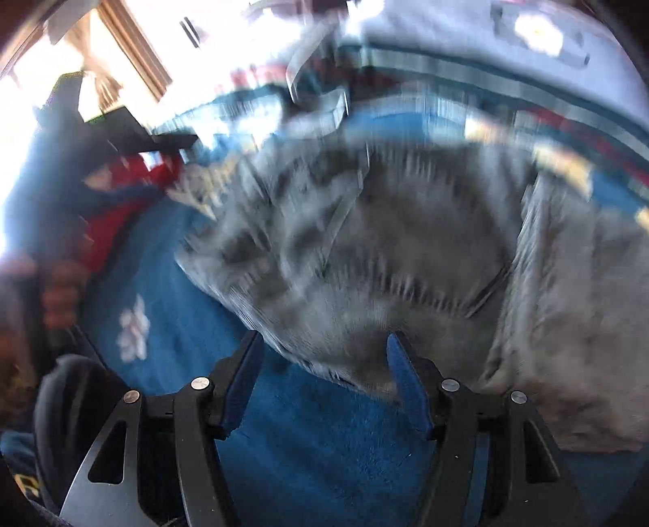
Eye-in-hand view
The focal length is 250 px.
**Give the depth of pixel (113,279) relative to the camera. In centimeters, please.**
29.1

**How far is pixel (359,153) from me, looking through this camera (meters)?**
0.175

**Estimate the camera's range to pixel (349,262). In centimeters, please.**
15.2

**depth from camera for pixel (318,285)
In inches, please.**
6.1

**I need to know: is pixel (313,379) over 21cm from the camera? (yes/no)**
No.

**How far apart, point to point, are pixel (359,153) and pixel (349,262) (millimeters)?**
89

